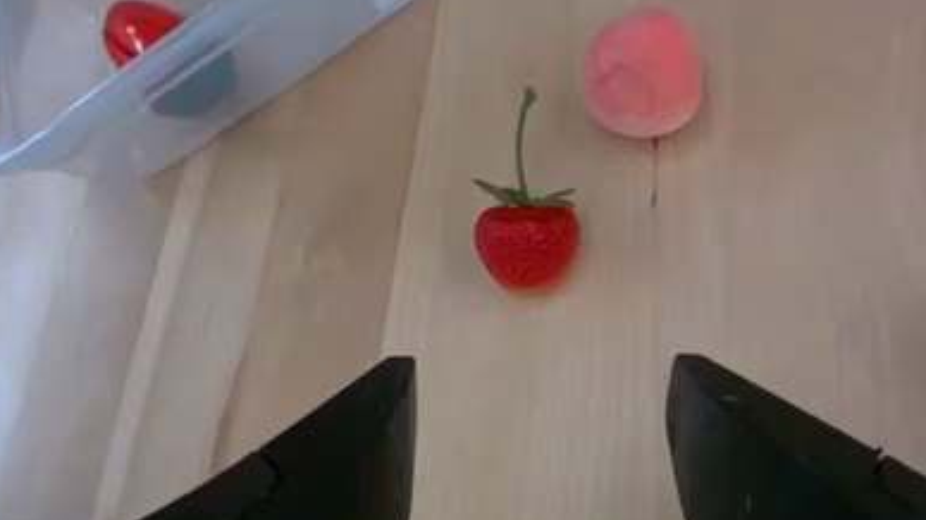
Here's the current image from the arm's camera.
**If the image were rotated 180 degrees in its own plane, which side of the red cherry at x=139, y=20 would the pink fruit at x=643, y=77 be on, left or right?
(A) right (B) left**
(B)

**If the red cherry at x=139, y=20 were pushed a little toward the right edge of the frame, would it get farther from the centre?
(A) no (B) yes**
(A)

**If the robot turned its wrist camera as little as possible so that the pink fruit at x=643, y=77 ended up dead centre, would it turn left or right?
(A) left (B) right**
(B)

